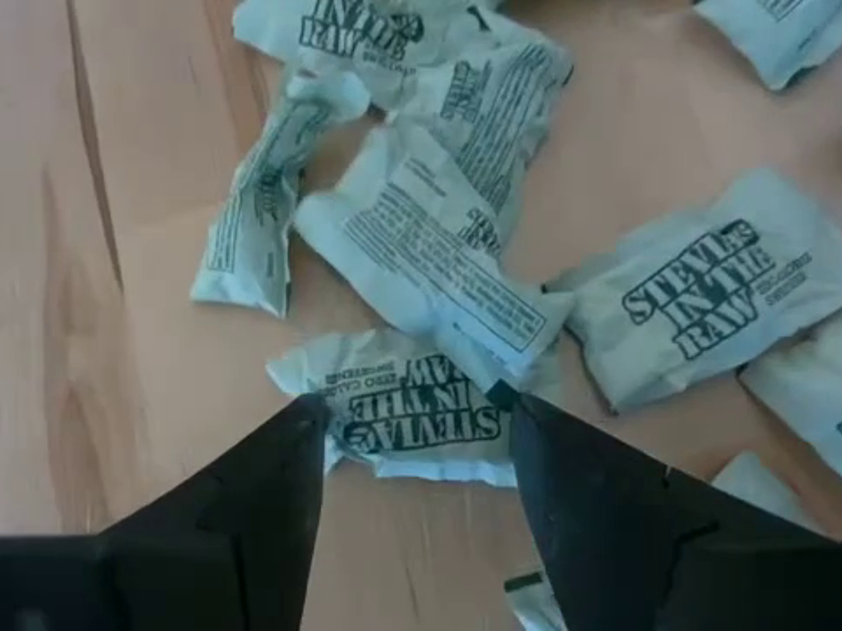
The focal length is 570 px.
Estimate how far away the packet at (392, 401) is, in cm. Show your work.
Physical size ≈ 2.8 cm
Edge pixels: (387, 476), (398, 331)
Size in pixels = √((398 − 387)² + (476 − 331)²) = 145 px
Depth = focal length × physical size ÷ size in pixels = 570 × 2.8 ÷ 145 = 11.0 cm
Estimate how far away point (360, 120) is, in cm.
12.9
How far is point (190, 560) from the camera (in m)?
0.047
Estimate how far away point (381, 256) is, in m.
0.110
